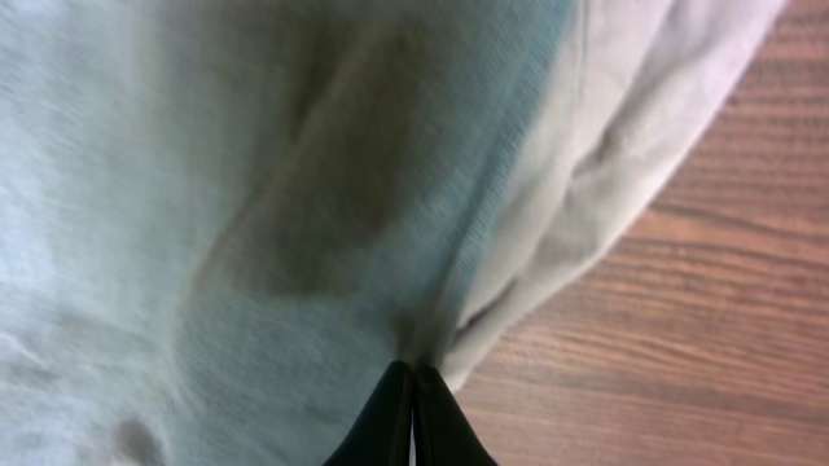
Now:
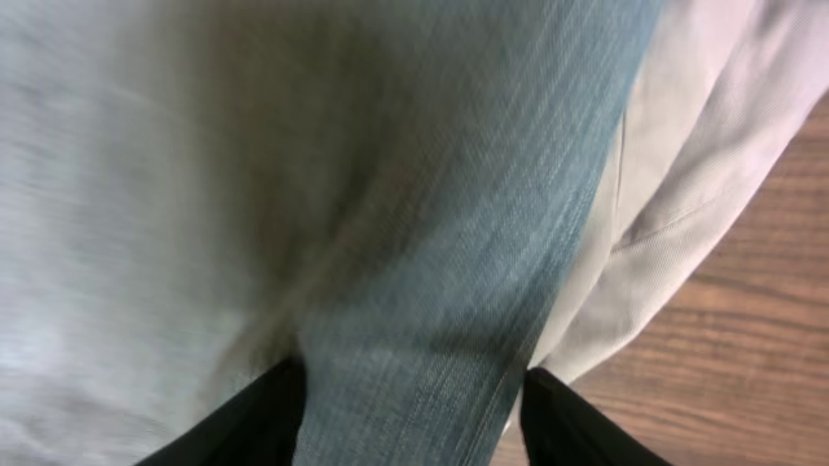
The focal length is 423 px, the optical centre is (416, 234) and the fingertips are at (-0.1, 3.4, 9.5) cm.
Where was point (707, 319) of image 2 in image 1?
[680, 250]
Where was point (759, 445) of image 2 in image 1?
[730, 378]
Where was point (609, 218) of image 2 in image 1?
[571, 133]
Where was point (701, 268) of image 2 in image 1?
[668, 193]
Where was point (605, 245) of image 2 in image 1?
[567, 161]
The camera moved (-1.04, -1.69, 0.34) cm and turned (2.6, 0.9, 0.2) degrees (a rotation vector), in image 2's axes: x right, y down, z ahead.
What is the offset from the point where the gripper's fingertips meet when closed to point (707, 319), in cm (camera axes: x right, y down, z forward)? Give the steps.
In image 1: (680, 250)
Lens distortion: small
With the camera's turn undone = (680, 250) rotated by (-2.6, -0.9, -0.2) degrees = (672, 268)
Disparity in y = 268 − 319 = -51 px
Pixels from centre = 268 − 234 = 34 px
Depth = (focal length × move down − pixels from centre × move ahead) / disparity = (423 × (-1.69) − 34 × 0.34) / (-51) = (-714.87 − 11.56) / (-51) = -726.43 / (-51) = 14.2 cm
Right of the camera ≈ 9.9 cm
Down from the camera ≈ 2.9 cm
From the fingertips = (right, down, depth) − fingertips = (9.9, 2.9, 14.2) − (-0.1, 3.4, 9.5) = (10.0, -0.5, 4.7) cm
Between the fingers? no
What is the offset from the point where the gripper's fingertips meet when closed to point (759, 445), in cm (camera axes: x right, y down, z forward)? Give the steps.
In image 1: (730, 378)
Lens distortion: small
With the camera's turn undone = (730, 378) rotated by (-2.6, -0.9, -0.2) degrees = (725, 397)
Disparity in y = 397 − 445 = -48 px
Pixels from centre = 397 − 234 = 163 px
Depth = (focal length × move down − pixels from centre × move ahead) / disparity = (423 × (-1.69) − 163 × 0.34) / (-48) = (-714.87 − 55.42) / (-48) = -770.29 / (-48) = 16.0 cm
Right of the camera ≈ 13.2 cm
Down from the camera ≈ 8.1 cm
From the fingertips = (right, down, depth) − fingertips = (13.2, 8.1, 16.0) − (-0.1, 3.4, 9.5) = (13.3, 4.7, 6.5) cm
Between the fingers? no
